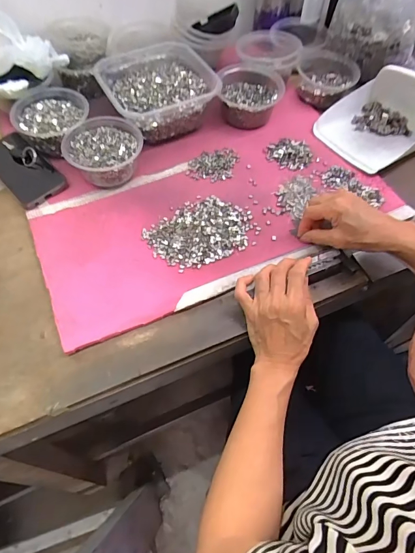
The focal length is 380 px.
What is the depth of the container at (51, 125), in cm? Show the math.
Opposite edges: (77, 91), (38, 150)
True size ≈ 11.3 cm
Apparent size = √((77 - 38)² + (150 - 91)²) = 71 px
Distance = focal length · true size / apparent size = 380 · 11.3 / 71 = 60.5 cm
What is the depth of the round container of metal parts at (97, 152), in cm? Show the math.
Opposite edges: (61, 150), (142, 150)
True size ≈ 12.5 cm
Apparent size = 142 - 61 = 81 px
Distance = focal length · true size / apparent size = 380 · 12.5 / 81 = 58.6 cm
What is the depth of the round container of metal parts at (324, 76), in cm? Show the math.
Opposite edges: (298, 76), (360, 76)
True size ≈ 11.5 cm
Apparent size = 360 - 298 = 62 px
Distance = focal length · true size / apparent size = 380 · 11.5 / 62 = 70.5 cm
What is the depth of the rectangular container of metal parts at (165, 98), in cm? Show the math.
Opposite edges: (120, 54), (196, 129)
True size ≈ 18.4 cm
Apparent size = √((196 - 120)² + (129 - 54)²) = 107 px
Distance = focal length · true size / apparent size = 380 · 18.4 / 107 = 65.3 cm
